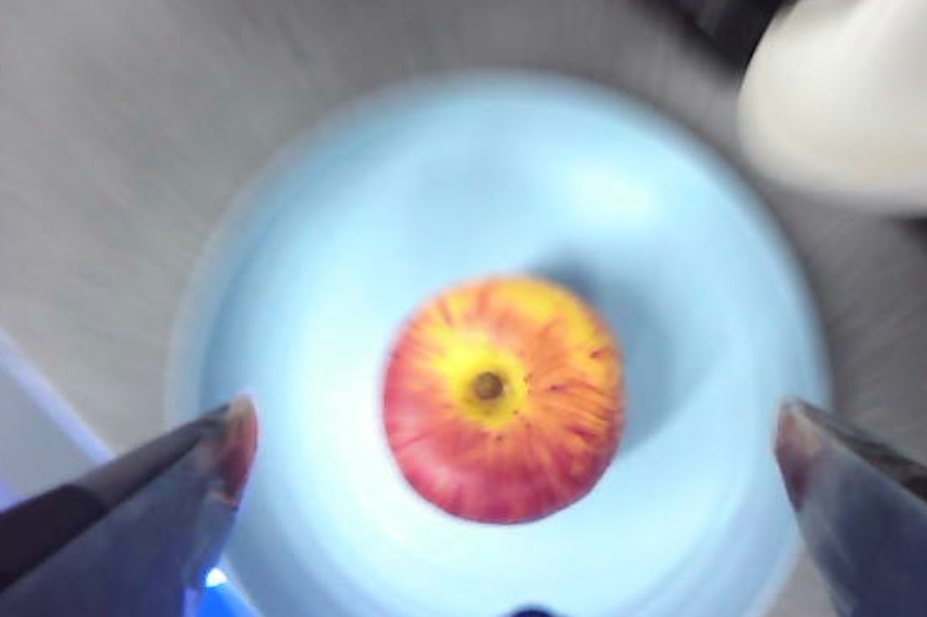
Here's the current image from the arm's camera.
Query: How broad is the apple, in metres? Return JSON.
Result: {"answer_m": 0.062}
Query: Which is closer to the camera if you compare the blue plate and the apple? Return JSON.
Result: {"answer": "apple"}
